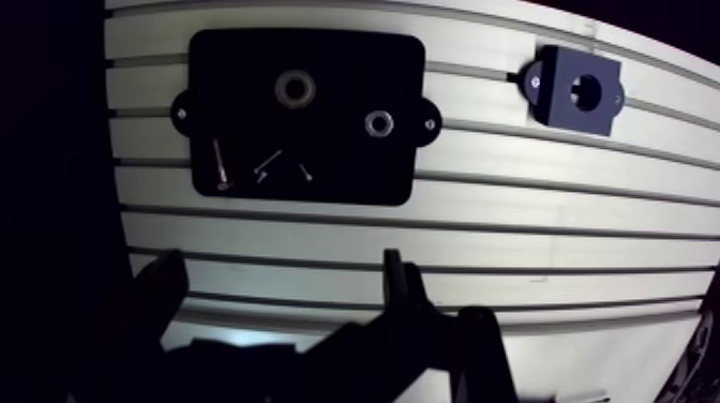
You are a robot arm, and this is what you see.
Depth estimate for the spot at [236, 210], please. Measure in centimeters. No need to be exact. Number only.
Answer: 39
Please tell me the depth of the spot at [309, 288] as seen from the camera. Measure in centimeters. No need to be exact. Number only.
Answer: 42
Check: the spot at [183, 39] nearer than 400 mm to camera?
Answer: Yes
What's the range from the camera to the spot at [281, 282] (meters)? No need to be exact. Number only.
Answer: 0.42
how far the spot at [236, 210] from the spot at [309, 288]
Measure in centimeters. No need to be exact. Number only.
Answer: 11
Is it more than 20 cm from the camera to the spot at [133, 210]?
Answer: Yes
